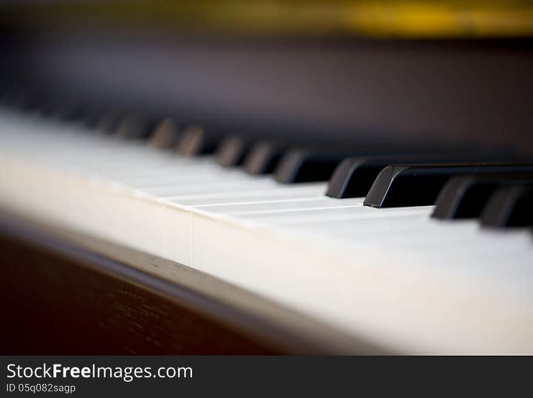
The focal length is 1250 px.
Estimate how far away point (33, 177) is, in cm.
57.0
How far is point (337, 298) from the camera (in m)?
0.377
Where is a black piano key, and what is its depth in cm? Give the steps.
Position in the image: (369, 168)
Edge pixels: (329, 181), (509, 154)
Apparent size = √((509 - 329)² + (181 - 154)²) = 182 px
Physical size ≈ 6.8 cm
Distance = focal length · physical size / apparent size = 1250 · 6.8 / 182 = 46.7 cm
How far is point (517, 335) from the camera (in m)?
0.342
